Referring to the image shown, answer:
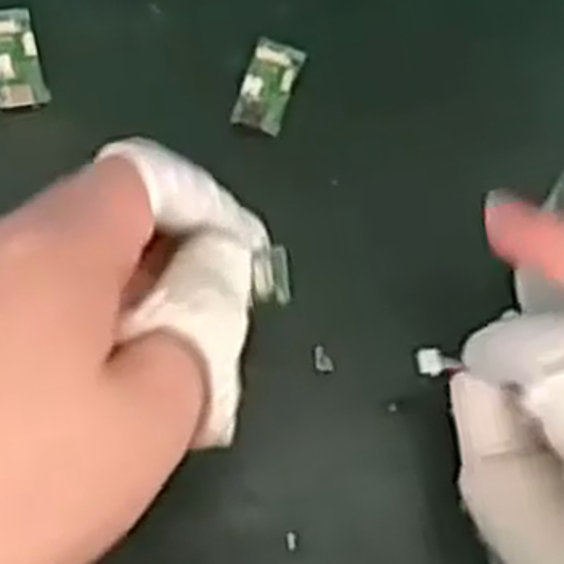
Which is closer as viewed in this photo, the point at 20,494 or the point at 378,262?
the point at 20,494

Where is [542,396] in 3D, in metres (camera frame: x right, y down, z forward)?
(0.060, 0.026, 0.284)

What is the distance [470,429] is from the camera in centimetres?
33.0

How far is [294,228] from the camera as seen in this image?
38.2 cm

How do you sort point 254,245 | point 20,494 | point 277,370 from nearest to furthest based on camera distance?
point 20,494, point 254,245, point 277,370

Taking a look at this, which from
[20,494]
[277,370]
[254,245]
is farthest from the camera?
[277,370]

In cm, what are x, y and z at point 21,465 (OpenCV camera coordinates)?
(-5.3, 3.7, 25.4)

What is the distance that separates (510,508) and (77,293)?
125 mm

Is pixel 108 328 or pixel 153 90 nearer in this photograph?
pixel 108 328

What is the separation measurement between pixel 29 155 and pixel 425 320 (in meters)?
0.129

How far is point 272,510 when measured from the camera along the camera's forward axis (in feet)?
1.166

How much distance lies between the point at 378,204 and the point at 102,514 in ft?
0.508

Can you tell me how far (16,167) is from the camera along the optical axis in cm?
37.7

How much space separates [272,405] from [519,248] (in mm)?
90

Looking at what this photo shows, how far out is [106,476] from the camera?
0.876 ft

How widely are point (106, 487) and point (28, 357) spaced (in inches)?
1.29

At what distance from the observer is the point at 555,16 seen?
0.408m

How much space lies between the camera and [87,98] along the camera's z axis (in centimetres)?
38.8

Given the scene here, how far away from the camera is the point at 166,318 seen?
27.4cm

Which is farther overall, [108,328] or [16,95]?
[16,95]

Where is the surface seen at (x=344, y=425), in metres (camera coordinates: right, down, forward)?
(0.019, 0.042, 0.366)

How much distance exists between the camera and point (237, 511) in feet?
1.161

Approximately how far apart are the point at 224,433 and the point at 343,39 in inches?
6.51
